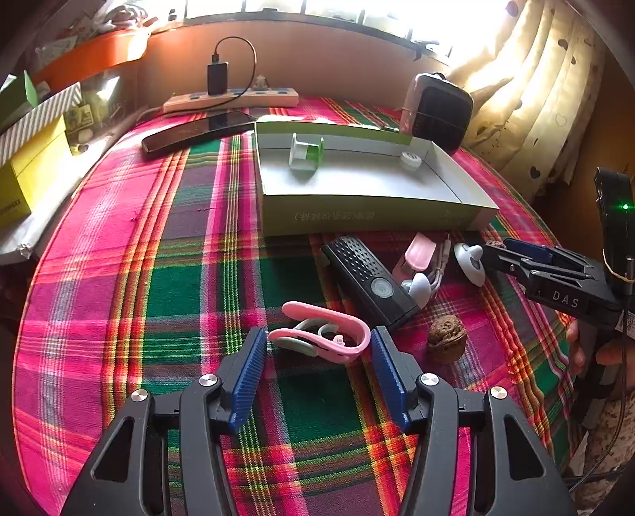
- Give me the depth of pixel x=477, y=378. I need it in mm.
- 128 mm
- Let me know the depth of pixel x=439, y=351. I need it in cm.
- 12.2 cm
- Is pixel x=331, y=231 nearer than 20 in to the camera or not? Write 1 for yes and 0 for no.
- 1
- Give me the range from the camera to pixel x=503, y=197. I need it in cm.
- 32.8 cm
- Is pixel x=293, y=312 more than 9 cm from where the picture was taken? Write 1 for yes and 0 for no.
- 1
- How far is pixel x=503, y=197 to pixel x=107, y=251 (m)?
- 0.543 m
